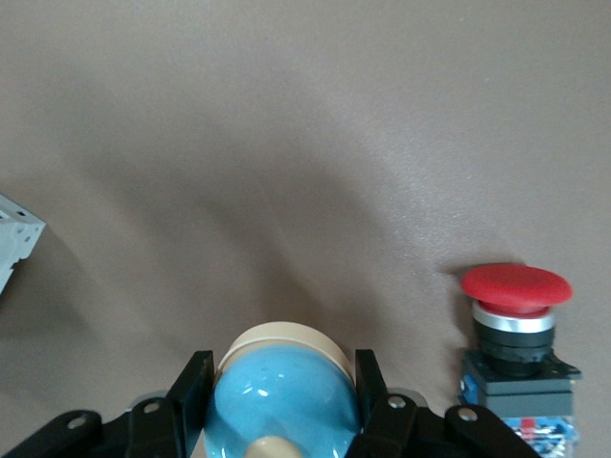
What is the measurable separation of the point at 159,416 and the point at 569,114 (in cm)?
18.9

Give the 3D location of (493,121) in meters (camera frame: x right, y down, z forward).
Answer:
(0.079, -0.046, 0.156)

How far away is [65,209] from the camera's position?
0.17m

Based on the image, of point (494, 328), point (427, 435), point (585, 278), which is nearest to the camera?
point (427, 435)

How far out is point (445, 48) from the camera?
0.507 ft

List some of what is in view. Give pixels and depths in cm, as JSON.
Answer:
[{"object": "blue bell", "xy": [285, 394], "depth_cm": 12.6}]

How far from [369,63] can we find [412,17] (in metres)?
0.03

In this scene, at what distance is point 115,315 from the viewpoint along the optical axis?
0.18m

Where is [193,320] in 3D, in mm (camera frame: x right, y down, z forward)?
(-52, 43, 175)

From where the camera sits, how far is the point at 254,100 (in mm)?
162

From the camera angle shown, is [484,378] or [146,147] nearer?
[484,378]

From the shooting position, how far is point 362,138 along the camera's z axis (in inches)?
6.33

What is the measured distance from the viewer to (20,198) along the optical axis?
0.572ft

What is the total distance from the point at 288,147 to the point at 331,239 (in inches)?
1.77

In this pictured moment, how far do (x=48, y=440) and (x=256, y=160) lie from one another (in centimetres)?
11.8

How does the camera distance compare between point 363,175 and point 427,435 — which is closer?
point 427,435

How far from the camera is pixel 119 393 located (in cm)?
18.2

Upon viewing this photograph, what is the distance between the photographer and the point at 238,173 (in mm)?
166
